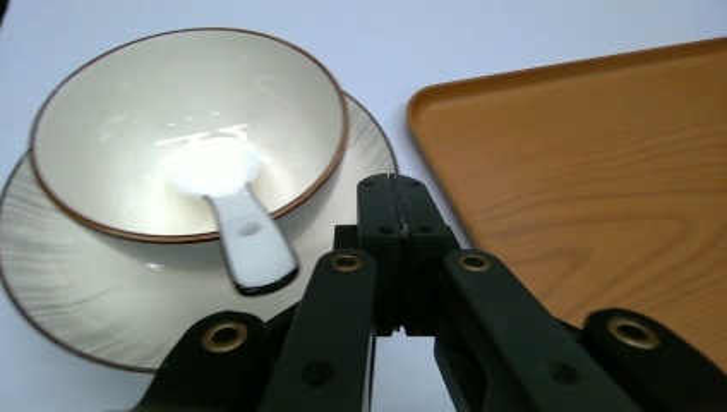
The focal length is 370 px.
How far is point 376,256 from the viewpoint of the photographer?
3.29 inches

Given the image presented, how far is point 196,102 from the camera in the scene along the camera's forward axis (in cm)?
17.7

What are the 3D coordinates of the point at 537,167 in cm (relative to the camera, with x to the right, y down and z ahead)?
(10.9, -2.3, 22.9)

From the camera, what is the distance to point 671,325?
178mm

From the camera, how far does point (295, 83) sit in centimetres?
16.8

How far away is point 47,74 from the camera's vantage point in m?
0.250

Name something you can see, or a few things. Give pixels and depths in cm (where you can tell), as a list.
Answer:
- white spoon (244, 239)
- cream bowl (189, 129): 17.9 cm
- wooden tray (599, 172): 23.2 cm
- wider plate (78, 284): 14.7 cm

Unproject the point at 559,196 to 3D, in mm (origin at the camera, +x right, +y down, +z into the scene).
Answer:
(116, -5, 217)

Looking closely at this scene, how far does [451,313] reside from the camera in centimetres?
7.8

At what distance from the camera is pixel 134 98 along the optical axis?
0.534 feet

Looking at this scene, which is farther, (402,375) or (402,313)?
(402,375)

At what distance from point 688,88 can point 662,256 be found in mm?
187

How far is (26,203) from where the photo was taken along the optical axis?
0.164m

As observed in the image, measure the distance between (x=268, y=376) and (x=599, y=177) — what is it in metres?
0.239

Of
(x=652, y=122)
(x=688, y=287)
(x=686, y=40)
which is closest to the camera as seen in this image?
(x=688, y=287)

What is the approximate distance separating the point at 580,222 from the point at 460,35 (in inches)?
7.59

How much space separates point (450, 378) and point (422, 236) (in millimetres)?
30

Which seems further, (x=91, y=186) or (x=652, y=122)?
(x=652, y=122)
